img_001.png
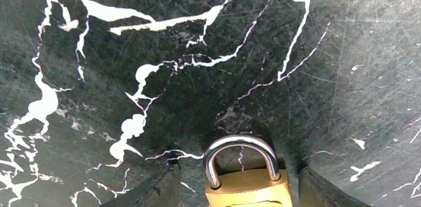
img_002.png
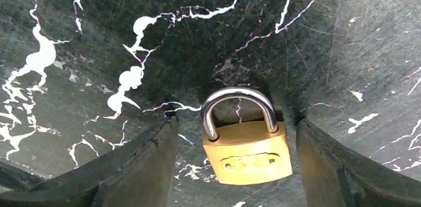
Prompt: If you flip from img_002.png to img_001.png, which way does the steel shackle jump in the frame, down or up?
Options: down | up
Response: down

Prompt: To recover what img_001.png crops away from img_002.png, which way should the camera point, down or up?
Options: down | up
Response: down

